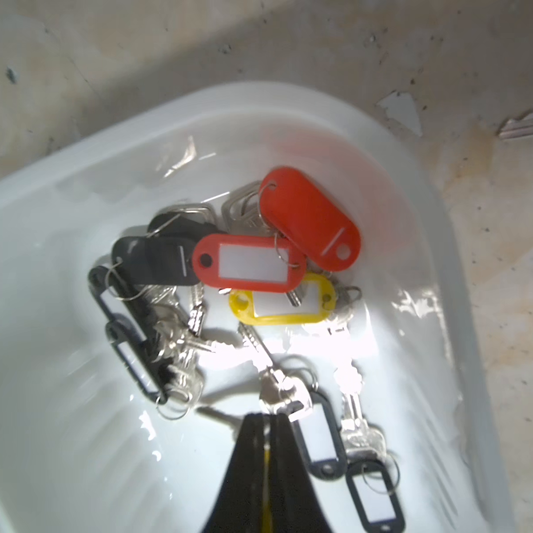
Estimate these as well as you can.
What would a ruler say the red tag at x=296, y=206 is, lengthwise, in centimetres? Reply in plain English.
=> The longest visible dimension of the red tag at x=296, y=206 is 4.8cm.
